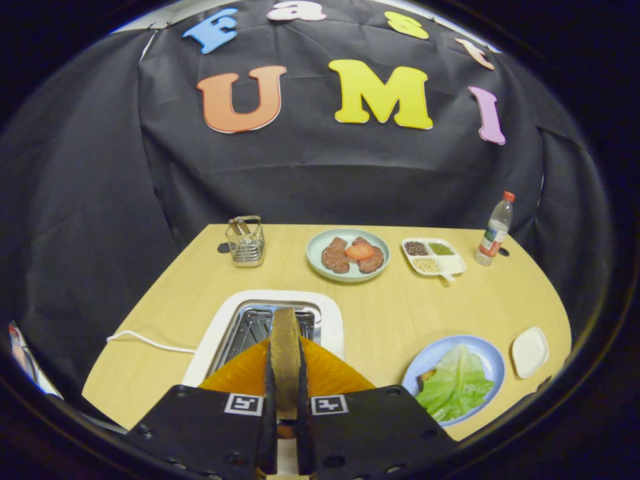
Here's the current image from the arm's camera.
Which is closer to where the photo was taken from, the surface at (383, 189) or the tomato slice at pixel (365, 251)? tomato slice at pixel (365, 251)
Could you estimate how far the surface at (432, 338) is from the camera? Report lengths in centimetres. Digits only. 29.8
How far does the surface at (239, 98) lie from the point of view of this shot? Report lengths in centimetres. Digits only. 52.7
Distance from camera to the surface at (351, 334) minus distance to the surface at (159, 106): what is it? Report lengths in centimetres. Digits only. -15.1
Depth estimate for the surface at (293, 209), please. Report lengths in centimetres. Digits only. 73.7
